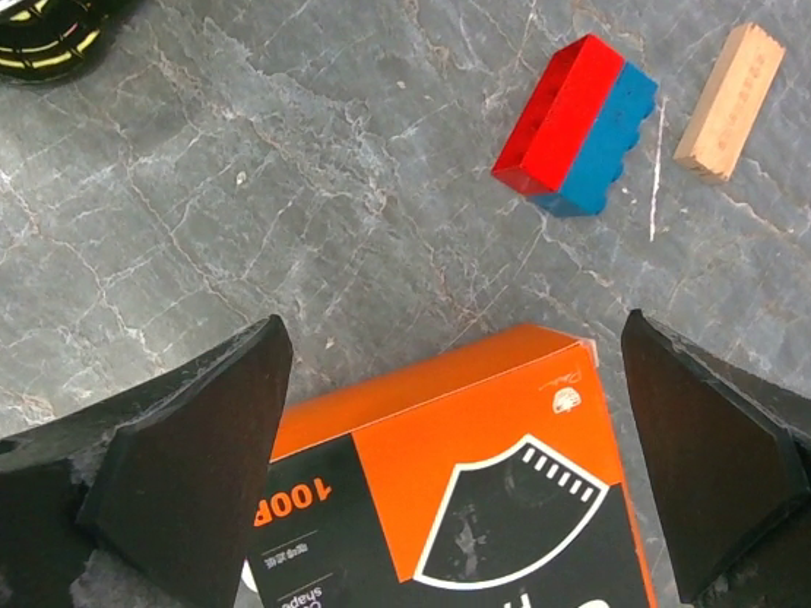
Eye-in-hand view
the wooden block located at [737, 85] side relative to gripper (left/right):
Right.
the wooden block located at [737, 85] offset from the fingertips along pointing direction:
6.7 inches.
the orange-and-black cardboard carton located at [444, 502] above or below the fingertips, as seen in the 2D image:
Below.
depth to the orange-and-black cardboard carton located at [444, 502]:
8.4 inches.
